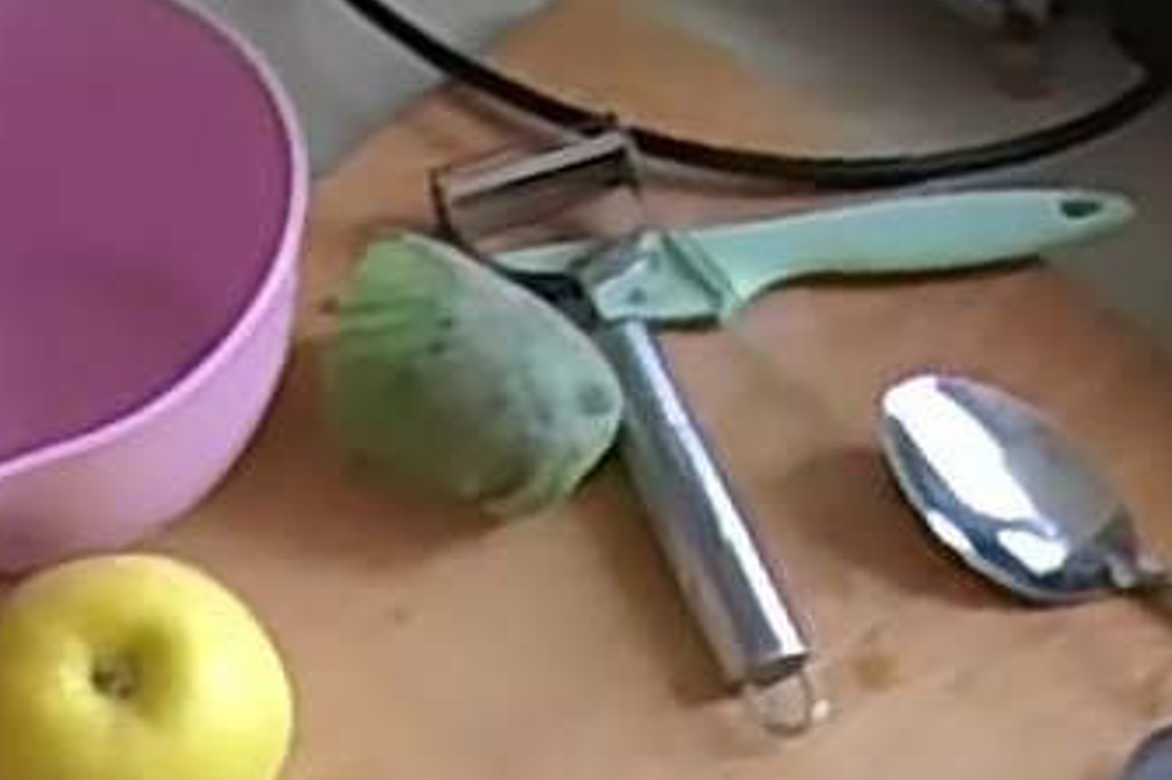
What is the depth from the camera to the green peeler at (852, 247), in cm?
64.1
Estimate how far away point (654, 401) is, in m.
0.607
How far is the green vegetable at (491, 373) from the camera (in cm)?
60.3
